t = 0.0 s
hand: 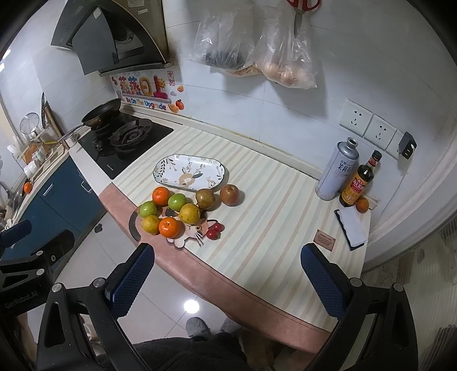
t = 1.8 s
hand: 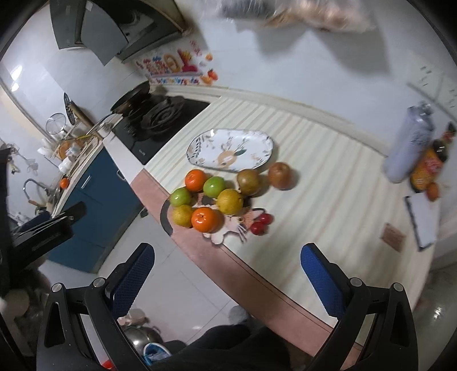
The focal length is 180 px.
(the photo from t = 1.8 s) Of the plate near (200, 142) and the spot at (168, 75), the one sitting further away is the spot at (168, 75).
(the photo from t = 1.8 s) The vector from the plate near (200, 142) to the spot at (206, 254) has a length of 37.0 cm.
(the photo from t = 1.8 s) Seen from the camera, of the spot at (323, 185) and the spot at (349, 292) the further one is the spot at (323, 185).
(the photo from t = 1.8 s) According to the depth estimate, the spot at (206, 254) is 41.1 cm from the camera.
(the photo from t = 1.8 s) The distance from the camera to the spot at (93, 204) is 115.5 cm.
